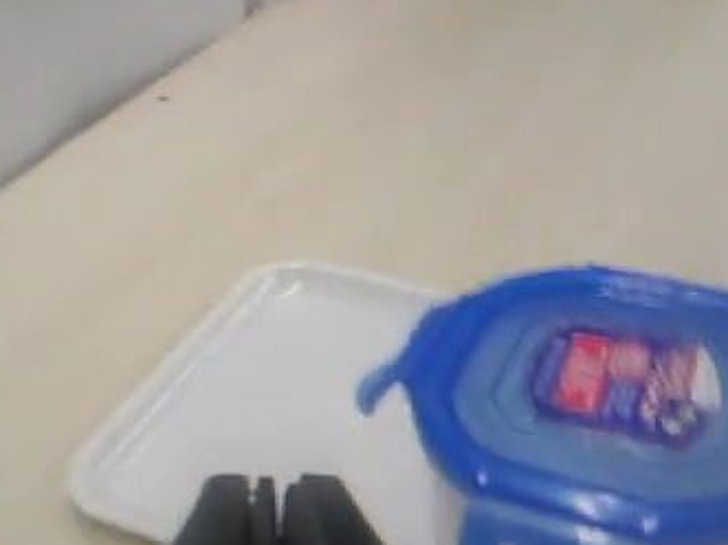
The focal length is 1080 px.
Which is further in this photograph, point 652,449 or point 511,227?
point 511,227

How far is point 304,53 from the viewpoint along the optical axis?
78.0 centimetres

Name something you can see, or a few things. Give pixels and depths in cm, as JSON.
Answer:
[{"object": "lid", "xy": [623, 390], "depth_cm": 22.0}]

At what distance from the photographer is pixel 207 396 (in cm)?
46.8

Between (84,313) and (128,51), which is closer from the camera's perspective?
(84,313)

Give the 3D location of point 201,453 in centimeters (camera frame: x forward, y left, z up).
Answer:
(43.7, 6.7, -7.4)

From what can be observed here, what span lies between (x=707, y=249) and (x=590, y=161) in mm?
102

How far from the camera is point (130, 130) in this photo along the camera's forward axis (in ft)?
2.273

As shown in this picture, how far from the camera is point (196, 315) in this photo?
1.709 ft

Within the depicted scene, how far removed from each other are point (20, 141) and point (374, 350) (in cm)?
30.7

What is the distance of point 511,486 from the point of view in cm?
19.8

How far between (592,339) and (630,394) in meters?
0.019

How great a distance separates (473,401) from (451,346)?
18mm

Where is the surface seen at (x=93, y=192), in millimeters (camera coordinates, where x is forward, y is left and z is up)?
(627, 159, 47)

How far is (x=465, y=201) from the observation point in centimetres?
59.8

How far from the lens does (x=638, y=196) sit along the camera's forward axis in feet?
1.935

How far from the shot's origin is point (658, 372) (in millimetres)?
224

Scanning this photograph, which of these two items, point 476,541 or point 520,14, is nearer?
point 476,541
